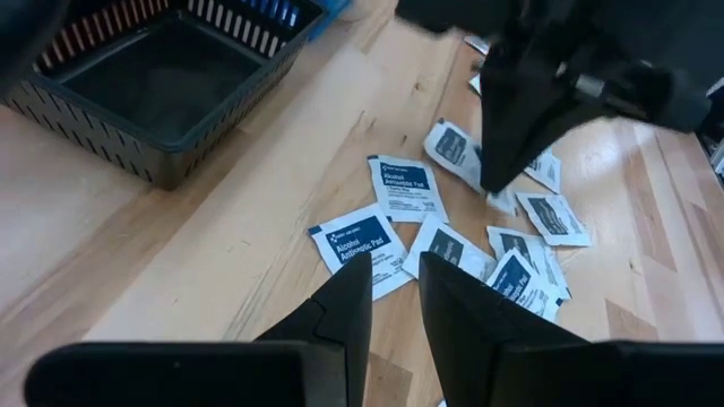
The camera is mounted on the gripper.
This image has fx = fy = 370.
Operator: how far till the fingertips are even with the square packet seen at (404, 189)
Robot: Around 5 in to go.
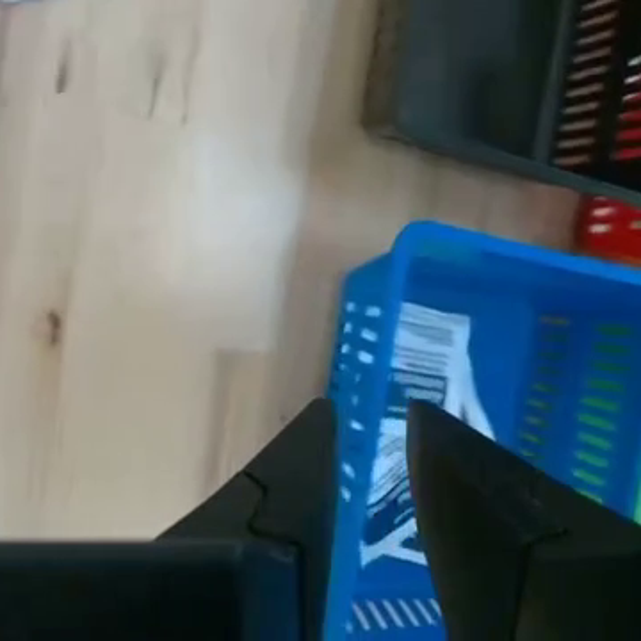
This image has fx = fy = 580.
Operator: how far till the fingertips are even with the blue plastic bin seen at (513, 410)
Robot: Around 5 in to go.
